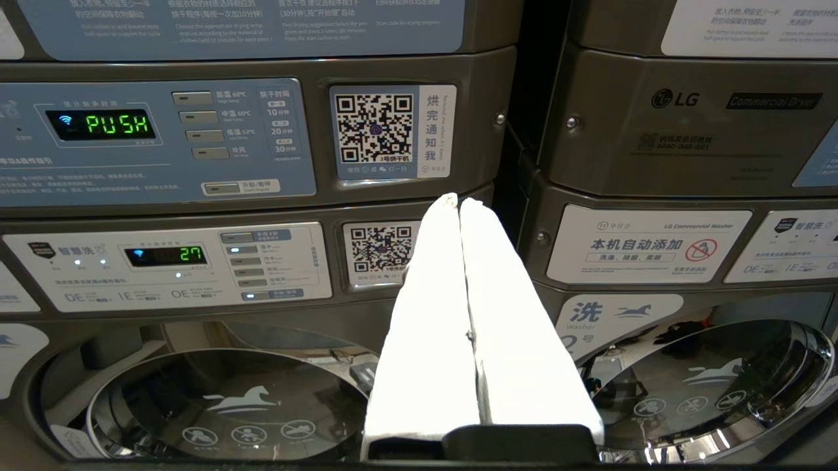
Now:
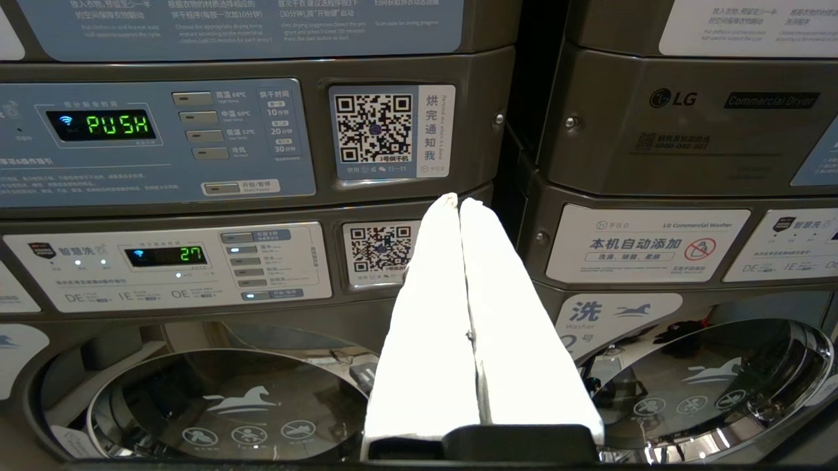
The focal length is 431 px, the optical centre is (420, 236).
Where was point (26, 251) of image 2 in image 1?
[26, 251]
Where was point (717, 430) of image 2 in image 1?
[718, 431]
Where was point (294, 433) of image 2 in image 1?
[294, 433]
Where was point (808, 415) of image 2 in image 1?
[809, 415]
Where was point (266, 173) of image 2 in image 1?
[266, 173]
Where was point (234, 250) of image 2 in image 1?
[234, 250]
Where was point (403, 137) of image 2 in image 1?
[404, 137]
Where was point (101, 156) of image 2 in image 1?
[101, 155]
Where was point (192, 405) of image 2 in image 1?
[192, 405]
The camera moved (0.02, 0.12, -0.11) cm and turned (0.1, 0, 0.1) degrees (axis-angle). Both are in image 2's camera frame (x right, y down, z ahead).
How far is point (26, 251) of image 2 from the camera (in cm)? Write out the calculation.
In image 1: (26, 251)
Lens distortion: small
With the camera's turn undone = (26, 251) rotated by (-0.1, 0, -0.1) degrees = (26, 252)
Disparity in y = 252 − 251 = 1 px, too small to triangulate
Estimated depth ≈ 41.0 cm
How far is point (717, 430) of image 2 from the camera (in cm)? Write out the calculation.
In image 1: (718, 431)
Lens distortion: small
With the camera's turn undone = (718, 431) rotated by (-0.1, 0, -0.1) degrees = (719, 431)
Disparity in x = 719 − 717 = 2 px, too small to triangulate
Estimated depth ≈ 81.9 cm
